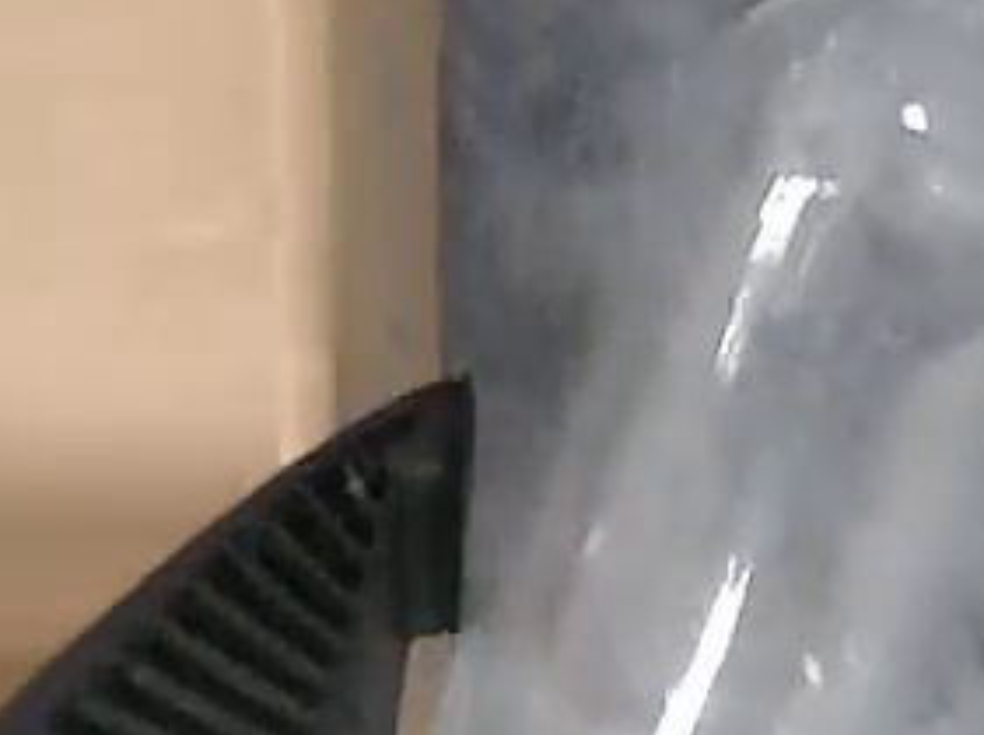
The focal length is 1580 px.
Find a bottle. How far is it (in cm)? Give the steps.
Location: (870, 194)
Endpoints: (587, 393), (950, 520)
Span in pixels = sqrt((950 - 587)^2 + (520 - 393)^2) = 385 px
Physical span ≈ 4.4 cm
Distance from the camera = focal length * physical span / span in pixels = 1580 * 4.4 / 385 = 18.1 cm
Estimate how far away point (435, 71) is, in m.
0.18
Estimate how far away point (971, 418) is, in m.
0.18
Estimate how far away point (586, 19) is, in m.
0.18
